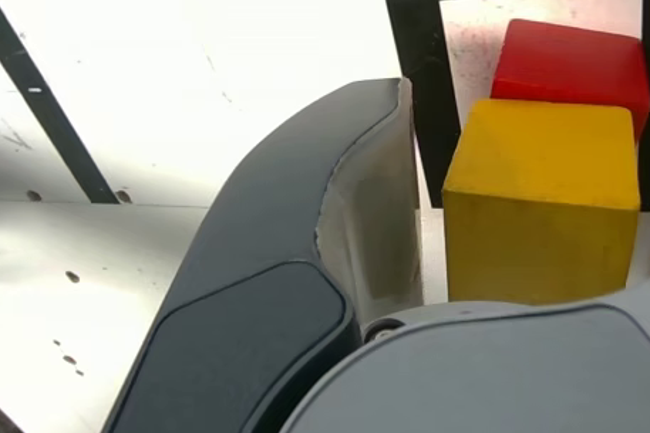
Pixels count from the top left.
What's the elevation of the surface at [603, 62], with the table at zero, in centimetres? 2.0
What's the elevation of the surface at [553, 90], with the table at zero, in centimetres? 3.8
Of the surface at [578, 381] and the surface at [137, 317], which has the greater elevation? surface at [578, 381]
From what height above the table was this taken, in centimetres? 17.0
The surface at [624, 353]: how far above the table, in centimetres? 13.1
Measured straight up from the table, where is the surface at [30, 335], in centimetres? 0.0
